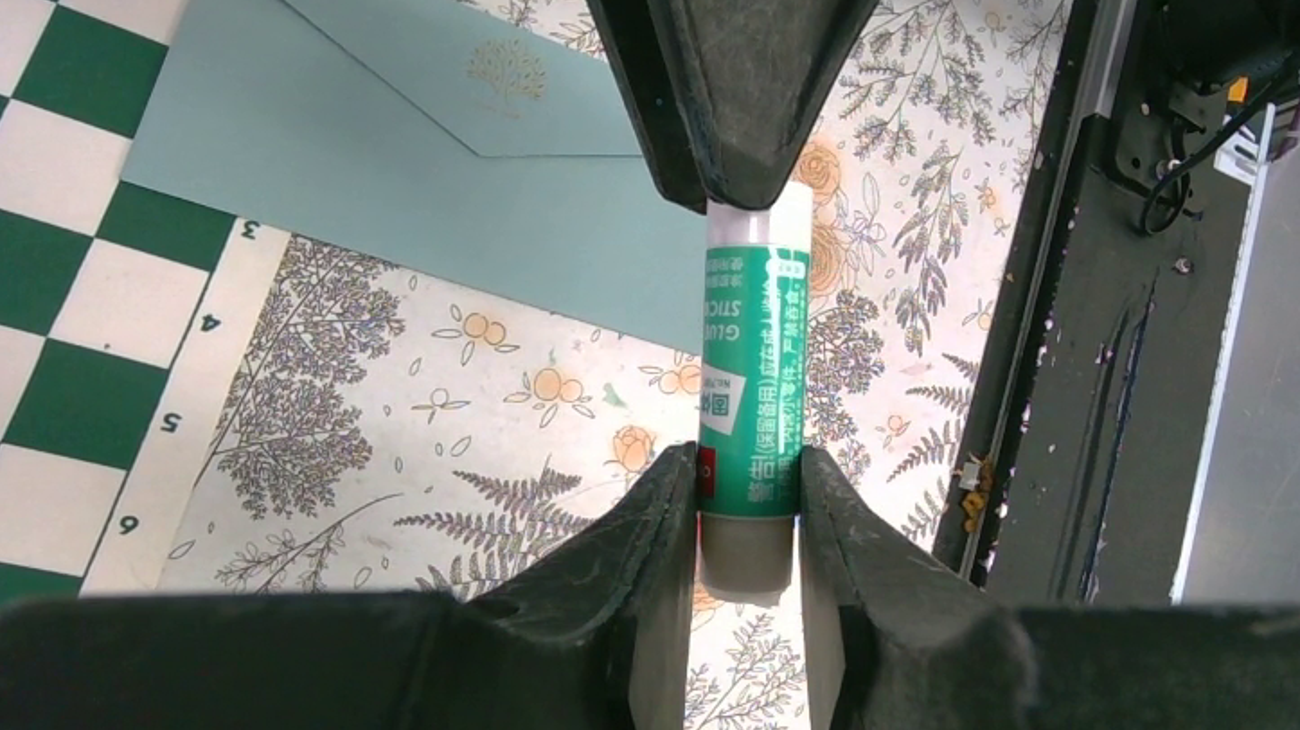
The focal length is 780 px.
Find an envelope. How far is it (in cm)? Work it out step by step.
Pixel: (376, 121)
Endpoints: (408, 266), (485, 15)
Apparent span = √((485 − 408)² + (266 − 15)²) = 263 px
Real span ≈ 10.9 cm
Depth = focal length × real span / apparent span = 780 × 10.9 / 263 = 32.3 cm
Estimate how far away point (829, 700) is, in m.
0.093
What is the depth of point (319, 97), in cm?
29.2
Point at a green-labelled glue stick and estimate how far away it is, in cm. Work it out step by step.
Pixel: (757, 241)
Endpoints: (745, 600), (759, 212)
Apparent span = √((759 − 745)² + (600 − 212)²) = 388 px
Real span ≈ 6.9 cm
Depth = focal length × real span / apparent span = 780 × 6.9 / 388 = 13.9 cm
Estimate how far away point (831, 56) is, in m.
0.126
